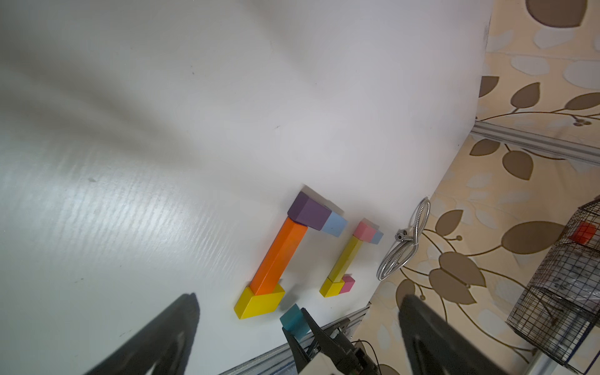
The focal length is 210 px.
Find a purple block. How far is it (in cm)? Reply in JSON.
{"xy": [307, 212], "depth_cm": 23.5}
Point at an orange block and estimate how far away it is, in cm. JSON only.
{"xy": [290, 235], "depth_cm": 23.5}
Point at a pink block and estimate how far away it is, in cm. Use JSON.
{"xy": [348, 282], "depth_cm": 44.8}
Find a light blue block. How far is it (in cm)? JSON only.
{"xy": [336, 223], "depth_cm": 29.2}
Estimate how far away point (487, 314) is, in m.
0.625
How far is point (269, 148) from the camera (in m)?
0.182
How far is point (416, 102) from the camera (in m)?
0.338
